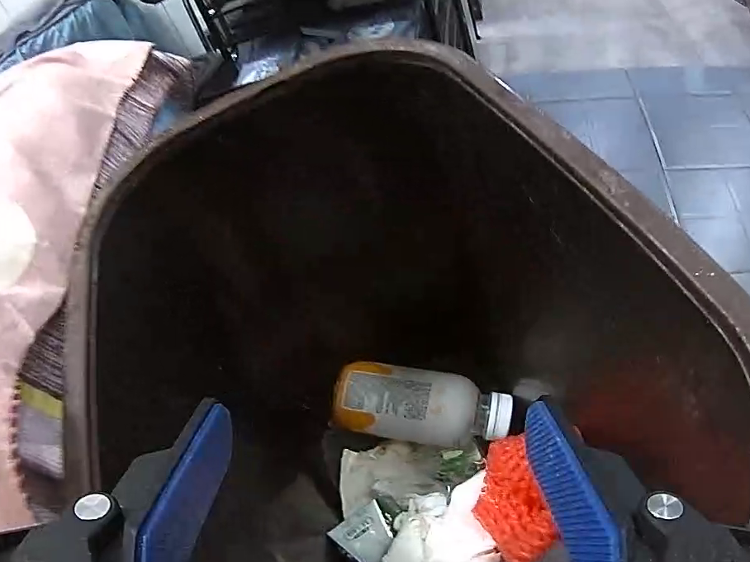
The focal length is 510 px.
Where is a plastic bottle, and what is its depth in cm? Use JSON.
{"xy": [413, 405], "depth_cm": 38.9}
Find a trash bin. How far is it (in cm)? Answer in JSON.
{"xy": [377, 200], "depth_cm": 31.5}
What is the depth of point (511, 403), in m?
0.39
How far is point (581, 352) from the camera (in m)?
0.23
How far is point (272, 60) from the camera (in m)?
0.73
